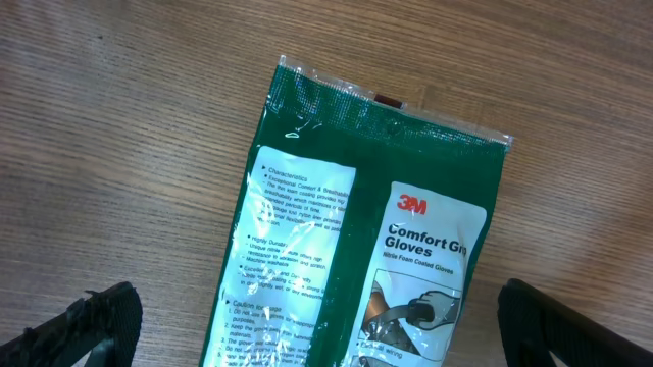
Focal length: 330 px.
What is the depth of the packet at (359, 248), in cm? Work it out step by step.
True size: about 13.4 cm
Endpoints: (236, 208), (468, 284)
Size in the image = sqrt((468 - 236)^2 + (284 - 208)^2) = 244 px
Distance = focal length * true size / size in the image = 330 * 13.4 / 244 = 18.1 cm
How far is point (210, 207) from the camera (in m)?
0.174
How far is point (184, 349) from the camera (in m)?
0.172
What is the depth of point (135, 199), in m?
0.169
